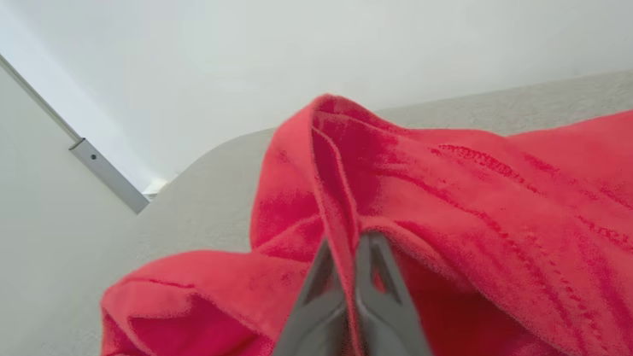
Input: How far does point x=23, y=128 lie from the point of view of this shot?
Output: 100.3 centimetres
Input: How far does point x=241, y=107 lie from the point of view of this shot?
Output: 76.3 centimetres
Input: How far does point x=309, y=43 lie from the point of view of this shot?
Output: 60.0 centimetres
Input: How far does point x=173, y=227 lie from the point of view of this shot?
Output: 47.5 centimetres
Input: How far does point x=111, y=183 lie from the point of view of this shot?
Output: 109.3 centimetres
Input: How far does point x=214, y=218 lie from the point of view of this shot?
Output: 42.5 centimetres
